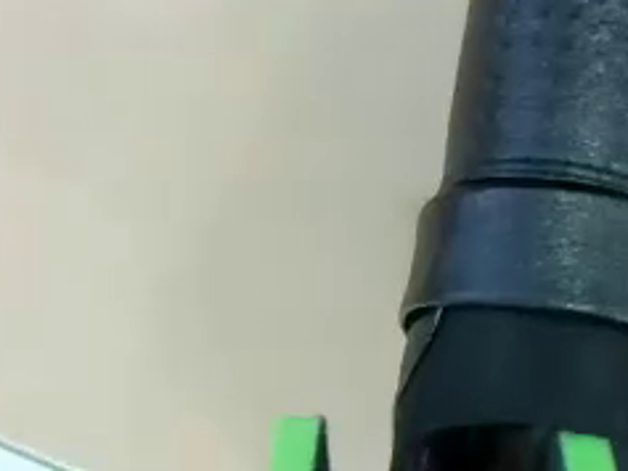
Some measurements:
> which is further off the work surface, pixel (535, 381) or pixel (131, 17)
pixel (535, 381)
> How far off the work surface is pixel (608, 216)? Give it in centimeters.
8
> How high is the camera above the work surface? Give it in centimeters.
23
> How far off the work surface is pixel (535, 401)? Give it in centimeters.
10
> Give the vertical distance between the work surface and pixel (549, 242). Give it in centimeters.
8
